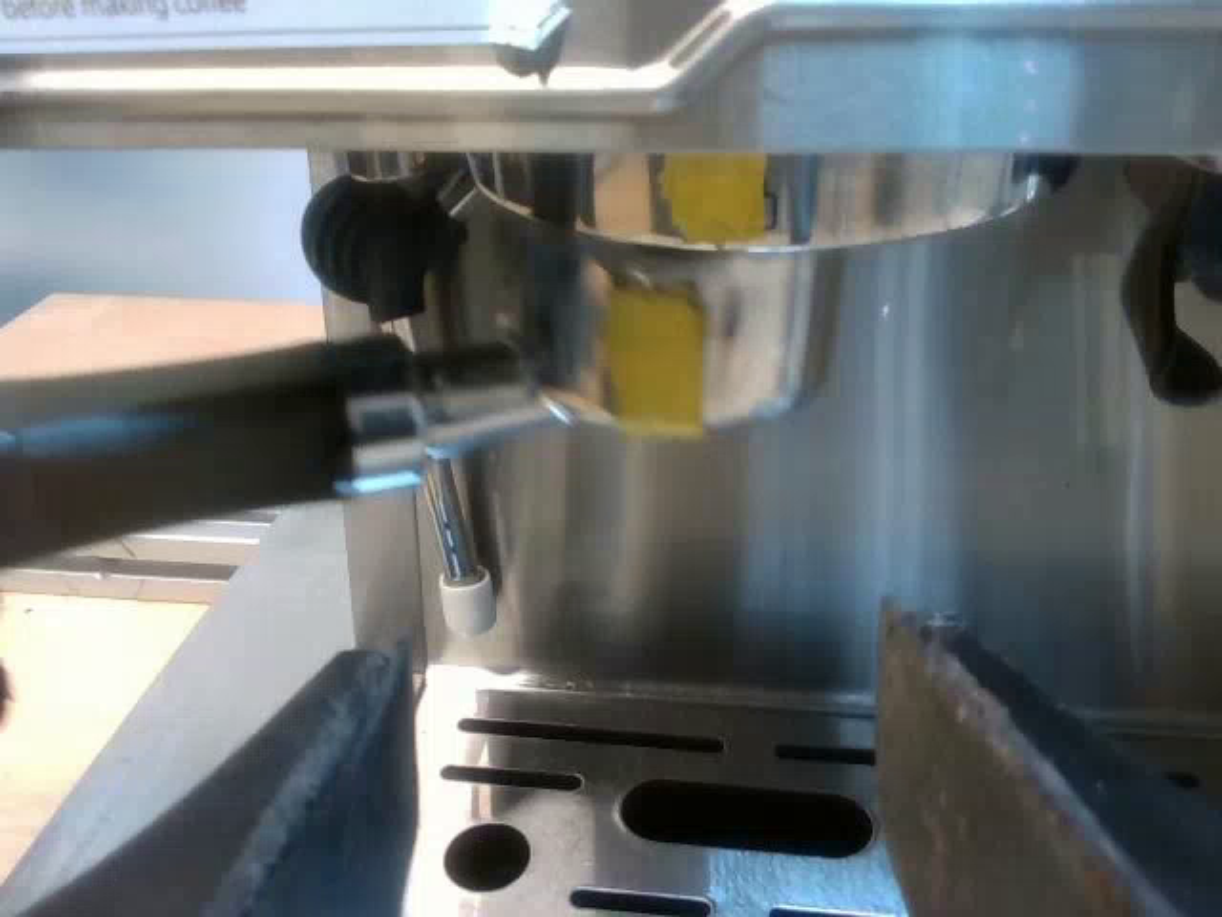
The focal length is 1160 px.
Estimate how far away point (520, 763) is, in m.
0.28
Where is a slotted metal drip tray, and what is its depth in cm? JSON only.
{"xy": [573, 765], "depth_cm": 28.0}
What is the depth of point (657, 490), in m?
0.27
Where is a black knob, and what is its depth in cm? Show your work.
Pixel: (373, 241)
Edge pixels: (341, 294), (416, 176)
Size in pixels = √((416 - 341)² + (294 - 176)²) = 140 px
Physical size ≈ 3.0 cm
Depth = focal length × physical size / size in pixels = 1160 × 3.0 / 140 = 24.9 cm
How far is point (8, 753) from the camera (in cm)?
37.1
